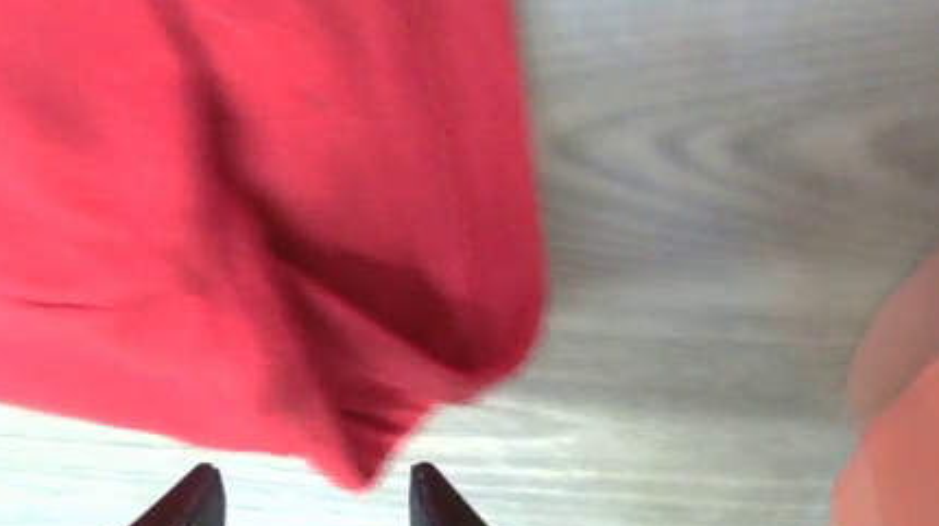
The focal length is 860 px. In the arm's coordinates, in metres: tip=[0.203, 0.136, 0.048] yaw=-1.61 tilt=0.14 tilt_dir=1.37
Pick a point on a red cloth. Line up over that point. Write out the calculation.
Red cloth: at (129, 134)
Where the gripper would land: (336, 351)
Error right in the image ≈ -0.033 m
Error up in the image ≈ 0.046 m
Image right, in the arm's axes = (cos(yaw), sin(yaw)) = (cos(-1.61), sin(-1.61)) = (-0.039, -0.999)
Image up, in the arm's axes = (-sin(yaw), cos(yaw)) = (0.999, -0.039)
Move = error right · image right + error up · image up = -0.033 · (-0.039, -0.999) + 0.046 · (0.999, -0.039) = (0.047, 0.031) m
New position = tip + move = (0.203, 0.136) + (0.047, 0.031) = (0.250, 0.167) m
Distance to move = √(0.047² + 0.031²) = 0.056 m
Lined up already (within 0.02 m)? 0.056 ≥ 0.02, so no
